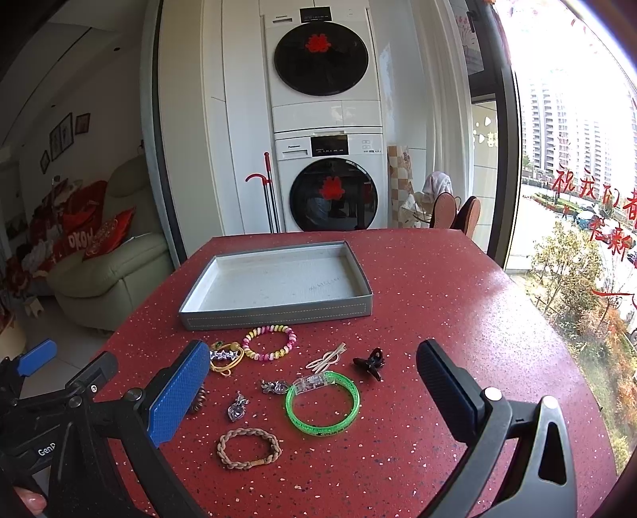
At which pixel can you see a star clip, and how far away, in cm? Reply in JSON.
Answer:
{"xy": [226, 357], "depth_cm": 28.6}

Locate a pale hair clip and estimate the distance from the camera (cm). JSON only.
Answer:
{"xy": [327, 359], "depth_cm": 27.9}

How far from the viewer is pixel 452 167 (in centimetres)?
100.6

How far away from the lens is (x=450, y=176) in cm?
103.8

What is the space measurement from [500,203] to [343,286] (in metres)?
0.94

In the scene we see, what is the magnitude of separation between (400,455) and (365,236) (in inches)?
20.71

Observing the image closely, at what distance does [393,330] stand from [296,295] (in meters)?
0.17

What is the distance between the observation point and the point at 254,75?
39.48 inches

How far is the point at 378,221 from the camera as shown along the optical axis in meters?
1.38

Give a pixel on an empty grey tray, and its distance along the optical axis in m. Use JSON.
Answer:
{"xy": [275, 315], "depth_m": 0.334}

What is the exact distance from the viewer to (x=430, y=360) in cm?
8.9

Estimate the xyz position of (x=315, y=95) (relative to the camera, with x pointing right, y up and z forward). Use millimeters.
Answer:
(19, 919, 1035)

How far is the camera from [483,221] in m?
1.35

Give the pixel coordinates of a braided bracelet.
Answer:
(249, 448)

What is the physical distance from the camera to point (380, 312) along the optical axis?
1.149 ft

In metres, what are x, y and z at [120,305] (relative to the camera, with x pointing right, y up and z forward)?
(-0.907, -0.158, 0.895)

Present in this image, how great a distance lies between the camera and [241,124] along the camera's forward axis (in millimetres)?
1157

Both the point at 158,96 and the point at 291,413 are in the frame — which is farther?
the point at 158,96

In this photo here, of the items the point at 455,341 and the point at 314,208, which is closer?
the point at 455,341

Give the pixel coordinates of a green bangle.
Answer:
[323, 403]

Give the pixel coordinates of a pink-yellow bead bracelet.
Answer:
(270, 343)

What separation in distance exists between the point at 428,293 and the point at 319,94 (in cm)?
117.0

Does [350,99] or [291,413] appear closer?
[291,413]
